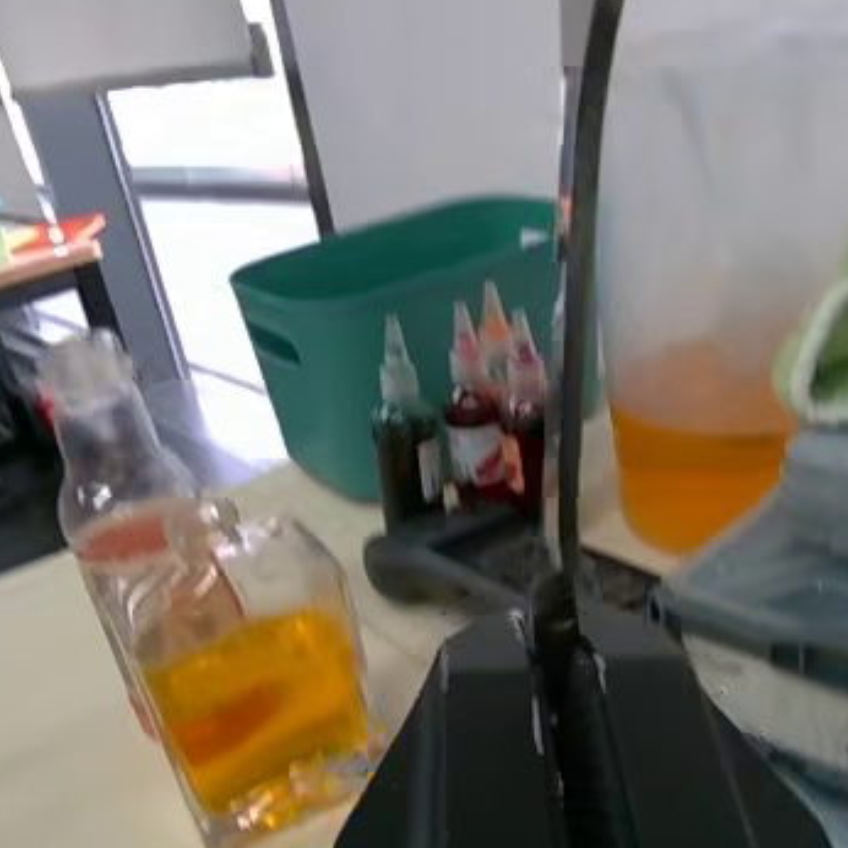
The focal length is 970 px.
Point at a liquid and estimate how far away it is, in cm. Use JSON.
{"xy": [263, 709], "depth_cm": 39.0}
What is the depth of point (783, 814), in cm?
6.7
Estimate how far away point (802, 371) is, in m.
0.341
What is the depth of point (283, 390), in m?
0.679
